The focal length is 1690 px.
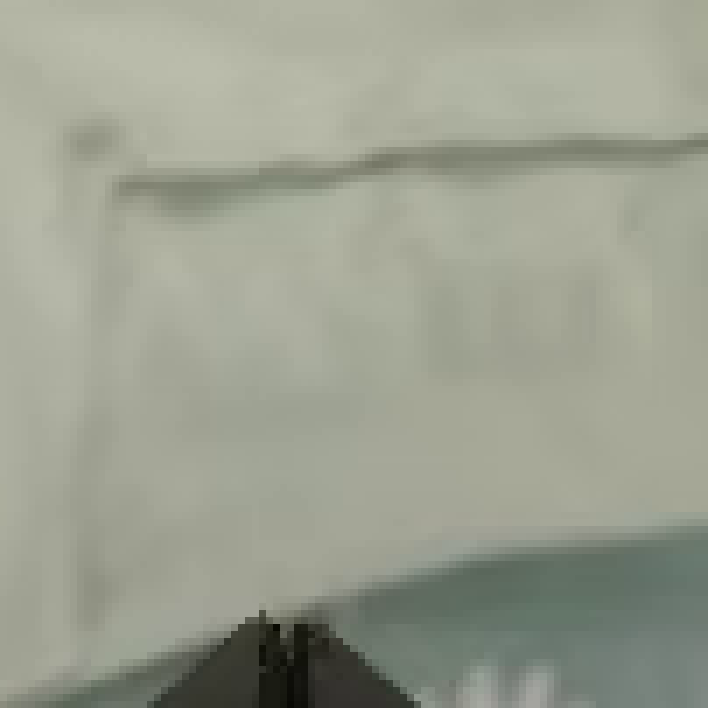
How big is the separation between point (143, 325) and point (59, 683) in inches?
2.95

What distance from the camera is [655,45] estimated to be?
462 mm

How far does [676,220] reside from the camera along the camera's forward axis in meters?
0.47

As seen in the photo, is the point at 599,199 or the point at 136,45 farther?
the point at 599,199

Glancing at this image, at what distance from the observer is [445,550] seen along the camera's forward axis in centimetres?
40.4

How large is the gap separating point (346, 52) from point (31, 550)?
0.14 meters

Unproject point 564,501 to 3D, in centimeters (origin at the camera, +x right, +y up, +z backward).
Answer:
(5.4, -3.8, -43.3)

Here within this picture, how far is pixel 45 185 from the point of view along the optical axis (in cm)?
33.4

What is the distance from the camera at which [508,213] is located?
1.390 ft

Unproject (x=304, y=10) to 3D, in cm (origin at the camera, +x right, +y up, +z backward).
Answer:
(-1.1, 7.7, -38.2)

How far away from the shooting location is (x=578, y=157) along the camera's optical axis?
443 mm

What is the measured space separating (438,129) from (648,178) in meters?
0.08

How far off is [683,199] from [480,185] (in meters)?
0.08

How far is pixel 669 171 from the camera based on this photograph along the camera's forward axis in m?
0.47

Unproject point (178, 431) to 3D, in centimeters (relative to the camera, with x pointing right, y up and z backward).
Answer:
(-3.7, -1.6, -35.3)

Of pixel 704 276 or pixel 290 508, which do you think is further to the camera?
pixel 704 276

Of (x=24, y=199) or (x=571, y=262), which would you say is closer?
(x=24, y=199)

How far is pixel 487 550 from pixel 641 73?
0.14 metres

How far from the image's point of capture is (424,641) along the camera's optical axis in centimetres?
39.8

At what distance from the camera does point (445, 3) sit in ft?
1.35

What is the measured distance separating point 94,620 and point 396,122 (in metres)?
0.14
